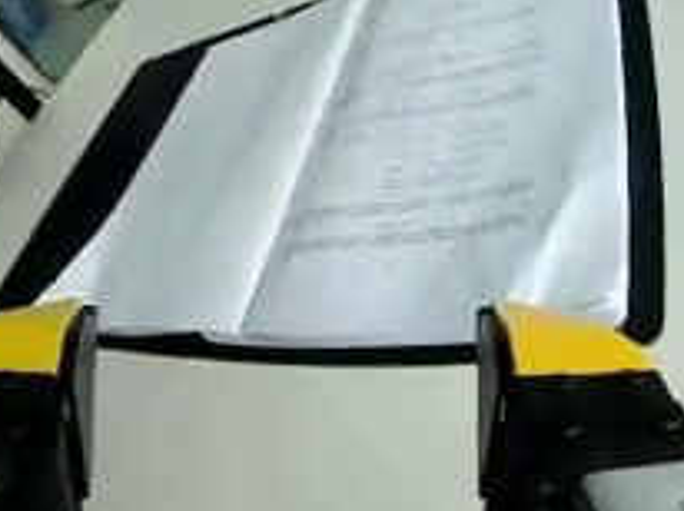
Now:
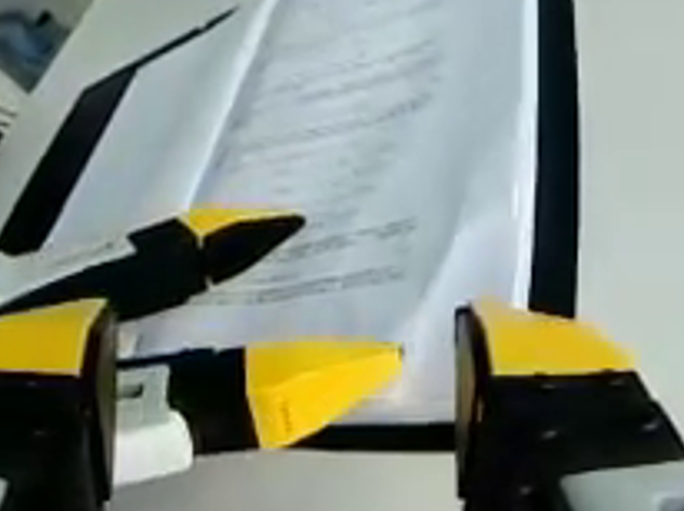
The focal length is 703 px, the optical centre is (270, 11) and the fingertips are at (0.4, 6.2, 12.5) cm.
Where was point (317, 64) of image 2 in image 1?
[420, 54]
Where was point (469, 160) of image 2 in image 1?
[577, 138]
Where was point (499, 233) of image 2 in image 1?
[607, 196]
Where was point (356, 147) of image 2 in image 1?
[467, 123]
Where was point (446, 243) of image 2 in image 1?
[561, 200]
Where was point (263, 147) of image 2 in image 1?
[375, 119]
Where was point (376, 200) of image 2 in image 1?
[492, 166]
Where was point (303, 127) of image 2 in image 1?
[412, 105]
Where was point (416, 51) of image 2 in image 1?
[519, 49]
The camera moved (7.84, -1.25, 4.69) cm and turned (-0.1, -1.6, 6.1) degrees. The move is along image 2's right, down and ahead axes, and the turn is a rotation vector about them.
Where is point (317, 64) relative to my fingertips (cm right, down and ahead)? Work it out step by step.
Match in image 1: (420, 54)
Lens distortion: small
Corrected for the turn = (420, 54) rotated by (0.1, 1.6, -6.1) degrees = (444, 36)
Shift in x = 444 - 317 = 127 px
Pixels from centre = 444 - 270 = 174 px
Depth = (focal length · move right - pixels from centre · move ahead) / shift = (703 · 7.84 - 174 · 4.69) / 127 = (5511.52 - 816.06) / 127 = 4695.46 / 127 = 37.0 cm
Right of the camera = (x - centre x) · depth / focal length = (317 - 270) · 37.0 / 703 = 2.5 cm
Down from the camera = (y - centre y) · depth / focal length = (64 - 11) · 37.0 / 703 = 2.8 cm
Offset = (right, down, depth) - fingertips = (2.5, 2.8, 37.0) - (0.4, 6.2, 12.5) = (2.1, -3.4, 24.5) cm
Between the fingers? no
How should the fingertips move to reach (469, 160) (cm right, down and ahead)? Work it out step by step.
Match in image 1: (577, 138)
Lens distortion: too large to triangulate
Depth by eye ≈ 23.7 cm
Right of the camera ≈ 7.0 cm
Down from the camera ≈ 5.3 cm
Offset = (right, down, depth) - fingertips = (7.0, 5.3, 23.7) - (0.4, 6.2, 12.5) = (6.6, -0.9, 11.2) cm
Between the fingers? no
